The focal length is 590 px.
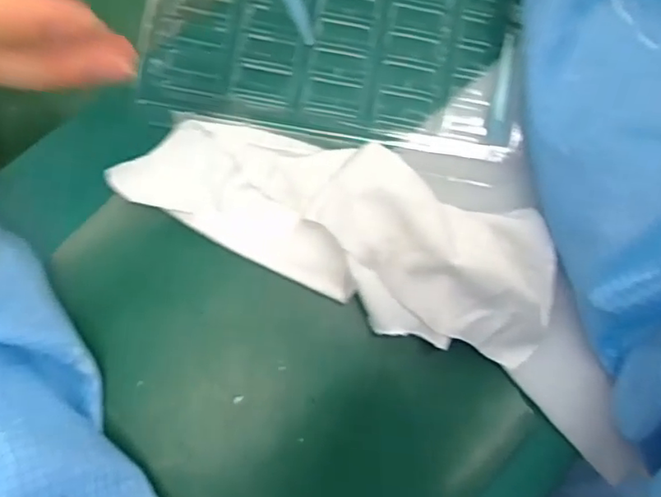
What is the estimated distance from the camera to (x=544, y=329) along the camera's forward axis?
33.1 cm

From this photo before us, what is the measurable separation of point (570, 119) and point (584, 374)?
14.1 cm

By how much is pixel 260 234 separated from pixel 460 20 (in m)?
0.172

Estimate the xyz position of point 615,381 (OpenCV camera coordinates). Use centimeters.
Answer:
(15.5, 7.2, 32.0)

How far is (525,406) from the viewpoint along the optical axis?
331 mm

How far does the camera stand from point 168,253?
340 mm

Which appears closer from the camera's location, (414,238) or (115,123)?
(414,238)

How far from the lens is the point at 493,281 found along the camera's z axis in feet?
1.016

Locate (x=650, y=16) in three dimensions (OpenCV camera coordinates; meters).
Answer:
(0.171, -0.124, 0.314)

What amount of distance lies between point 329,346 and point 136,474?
12.3 cm

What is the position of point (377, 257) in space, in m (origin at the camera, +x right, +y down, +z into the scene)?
(0.025, 0.005, 0.314)

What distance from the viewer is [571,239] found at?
1.037 ft

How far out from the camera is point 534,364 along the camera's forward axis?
1.094 feet

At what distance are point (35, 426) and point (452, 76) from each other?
0.287 metres

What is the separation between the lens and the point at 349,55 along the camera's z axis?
0.343 metres

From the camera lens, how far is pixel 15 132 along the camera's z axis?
1.236 feet

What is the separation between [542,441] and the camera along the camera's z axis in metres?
0.334

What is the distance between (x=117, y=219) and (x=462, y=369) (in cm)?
21.0

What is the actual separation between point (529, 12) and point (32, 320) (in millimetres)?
303

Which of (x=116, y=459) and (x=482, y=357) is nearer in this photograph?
(x=116, y=459)

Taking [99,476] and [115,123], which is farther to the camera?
[115,123]
